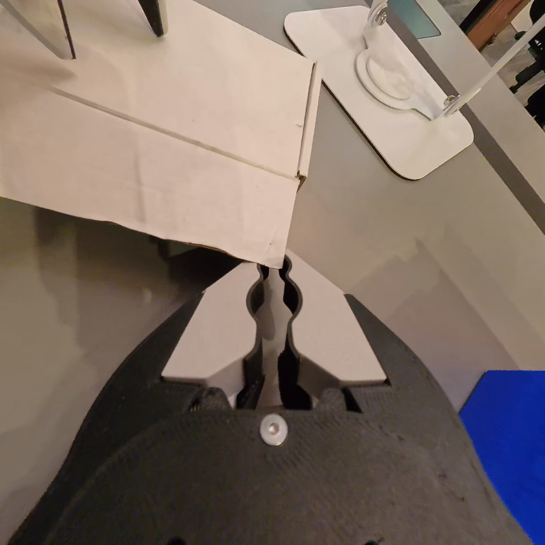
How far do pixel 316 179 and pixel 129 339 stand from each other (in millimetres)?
182

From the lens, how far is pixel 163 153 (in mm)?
108

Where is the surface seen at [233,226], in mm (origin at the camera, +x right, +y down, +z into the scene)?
(-19, -23, 114)

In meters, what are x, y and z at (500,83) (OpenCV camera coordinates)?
(0.358, -0.295, 0.358)

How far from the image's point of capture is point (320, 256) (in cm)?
17.9

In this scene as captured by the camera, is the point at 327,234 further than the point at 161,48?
Yes

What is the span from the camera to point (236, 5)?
0.760 feet

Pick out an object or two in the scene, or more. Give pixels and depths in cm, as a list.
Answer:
- table (363, 221): 20.1 cm

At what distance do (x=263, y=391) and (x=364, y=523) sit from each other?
0.108 m

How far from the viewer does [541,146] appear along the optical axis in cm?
33.8

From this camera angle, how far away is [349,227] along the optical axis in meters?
0.194

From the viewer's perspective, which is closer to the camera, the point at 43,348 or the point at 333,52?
the point at 43,348

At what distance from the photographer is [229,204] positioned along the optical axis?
11.5 centimetres

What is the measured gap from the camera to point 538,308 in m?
0.233

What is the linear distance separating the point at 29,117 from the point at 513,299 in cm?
37.6

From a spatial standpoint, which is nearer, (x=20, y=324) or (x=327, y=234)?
(x=20, y=324)

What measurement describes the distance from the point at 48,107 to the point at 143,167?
4.3cm

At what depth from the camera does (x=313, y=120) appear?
0.140 metres
